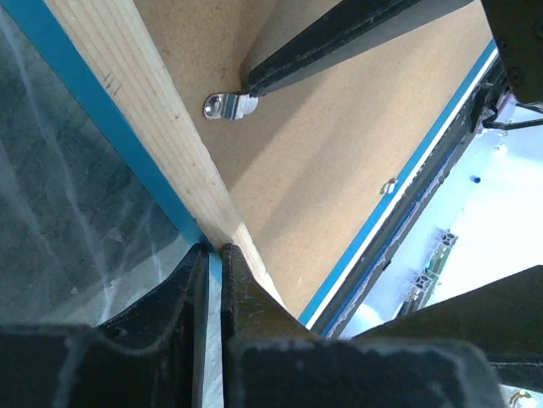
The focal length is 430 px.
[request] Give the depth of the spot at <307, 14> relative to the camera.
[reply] ~13.8 cm.
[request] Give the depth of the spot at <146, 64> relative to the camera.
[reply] ~8.3 cm.
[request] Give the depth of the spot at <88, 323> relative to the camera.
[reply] ~13.5 cm.
